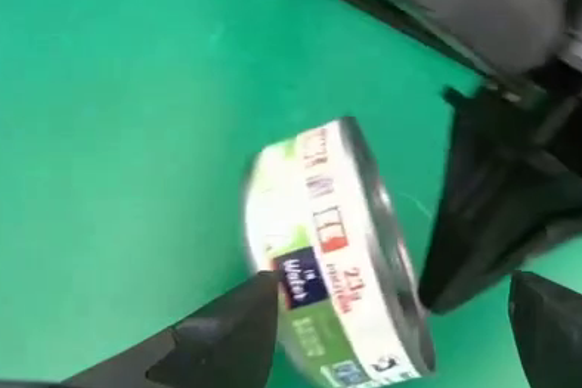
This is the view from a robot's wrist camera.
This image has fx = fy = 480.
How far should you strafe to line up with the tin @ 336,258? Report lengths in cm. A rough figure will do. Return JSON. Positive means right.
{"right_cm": -1}
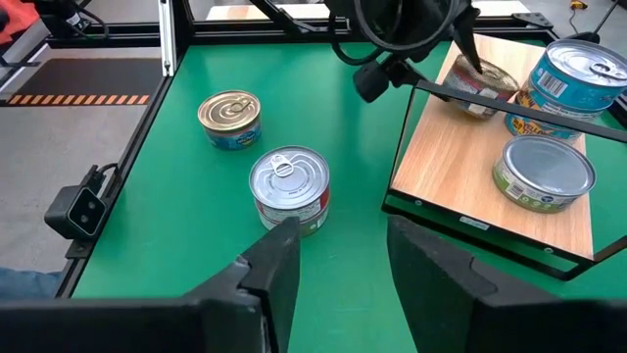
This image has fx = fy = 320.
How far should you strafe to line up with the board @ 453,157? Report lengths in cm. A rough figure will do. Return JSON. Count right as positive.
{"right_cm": 16}
